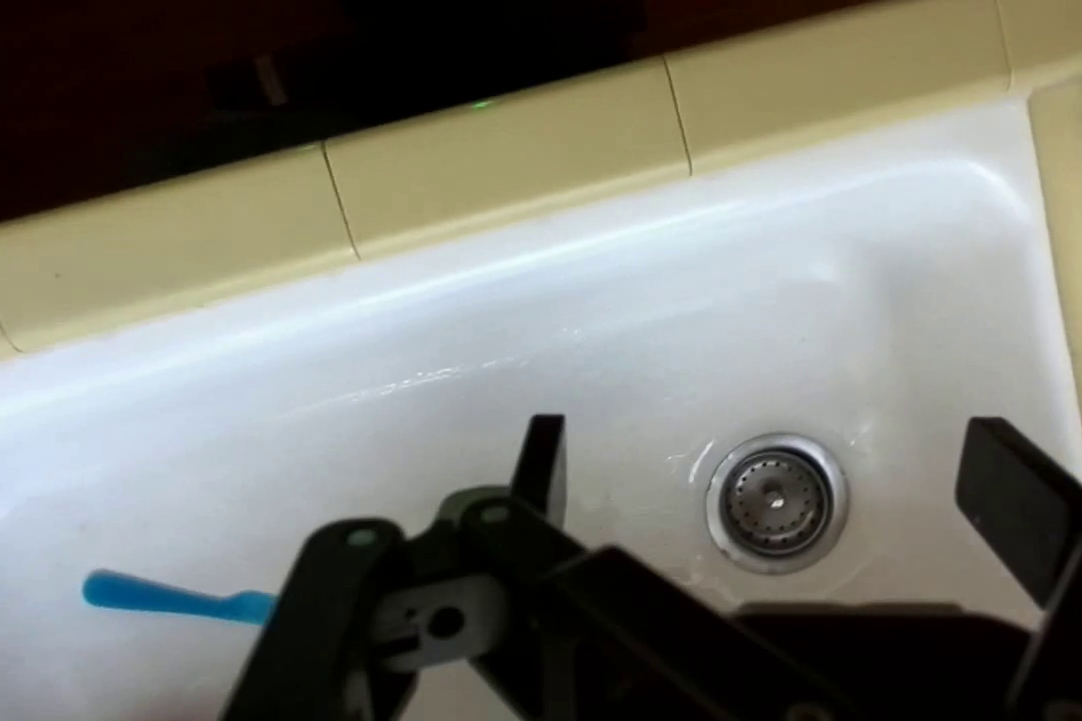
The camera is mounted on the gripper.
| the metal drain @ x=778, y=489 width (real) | 10.9 centimetres |
